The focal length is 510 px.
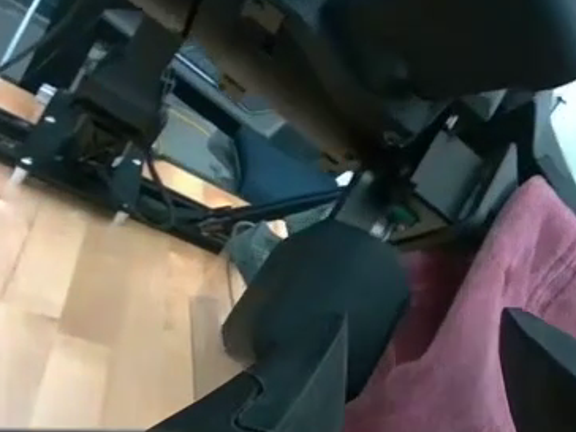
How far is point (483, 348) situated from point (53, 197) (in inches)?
21.81

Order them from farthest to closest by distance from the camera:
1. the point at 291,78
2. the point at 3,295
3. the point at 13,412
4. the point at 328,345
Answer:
the point at 3,295
the point at 13,412
the point at 291,78
the point at 328,345

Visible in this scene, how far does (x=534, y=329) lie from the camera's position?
81 mm

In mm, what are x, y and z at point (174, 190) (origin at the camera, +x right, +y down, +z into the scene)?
(-148, -33, 727)

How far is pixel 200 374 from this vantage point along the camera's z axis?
52.0 centimetres

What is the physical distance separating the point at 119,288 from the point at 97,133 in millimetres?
173

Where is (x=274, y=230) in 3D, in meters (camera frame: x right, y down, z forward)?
(-0.013, 0.016, 0.585)

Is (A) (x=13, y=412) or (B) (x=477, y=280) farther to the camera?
(A) (x=13, y=412)

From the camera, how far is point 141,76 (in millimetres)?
556

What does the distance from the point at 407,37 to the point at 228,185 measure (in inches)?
32.17

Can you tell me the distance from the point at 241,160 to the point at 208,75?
0.551 feet

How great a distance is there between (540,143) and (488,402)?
8.9 centimetres

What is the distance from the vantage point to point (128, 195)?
0.632 m

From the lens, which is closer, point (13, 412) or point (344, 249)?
point (344, 249)

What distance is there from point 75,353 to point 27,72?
625mm

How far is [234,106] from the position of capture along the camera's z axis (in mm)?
1015

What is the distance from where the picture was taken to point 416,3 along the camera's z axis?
121mm

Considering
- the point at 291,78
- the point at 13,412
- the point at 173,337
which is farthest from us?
the point at 173,337

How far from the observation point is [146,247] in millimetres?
626

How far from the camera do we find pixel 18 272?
1.602 ft

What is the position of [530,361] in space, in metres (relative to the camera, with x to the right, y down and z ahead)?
(0.039, 0.024, 0.077)

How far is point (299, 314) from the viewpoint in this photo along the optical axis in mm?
119

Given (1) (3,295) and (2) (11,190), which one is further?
(2) (11,190)
